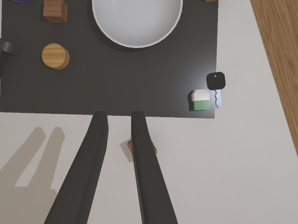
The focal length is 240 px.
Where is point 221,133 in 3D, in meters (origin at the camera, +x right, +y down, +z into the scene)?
(0.113, 0.034, 0.383)

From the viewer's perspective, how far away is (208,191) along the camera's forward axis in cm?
38.4

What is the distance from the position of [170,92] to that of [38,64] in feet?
0.704

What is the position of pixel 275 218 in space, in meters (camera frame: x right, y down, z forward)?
(0.197, 0.166, 0.385)

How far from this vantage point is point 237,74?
0.381m

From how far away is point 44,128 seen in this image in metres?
0.383

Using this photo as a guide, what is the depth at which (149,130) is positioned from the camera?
0.383m

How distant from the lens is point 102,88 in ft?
1.250

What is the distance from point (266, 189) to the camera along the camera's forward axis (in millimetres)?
384

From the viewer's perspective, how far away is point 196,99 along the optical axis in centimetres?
36.3

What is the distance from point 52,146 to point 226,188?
28.3cm

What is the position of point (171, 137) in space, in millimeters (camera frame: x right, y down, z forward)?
(36, 41, 383)

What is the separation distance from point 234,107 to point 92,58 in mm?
237

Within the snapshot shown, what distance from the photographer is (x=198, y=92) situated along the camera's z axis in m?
0.363

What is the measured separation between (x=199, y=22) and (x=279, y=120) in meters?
0.197

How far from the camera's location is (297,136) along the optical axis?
100.4 centimetres

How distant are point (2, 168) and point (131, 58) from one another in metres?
0.272
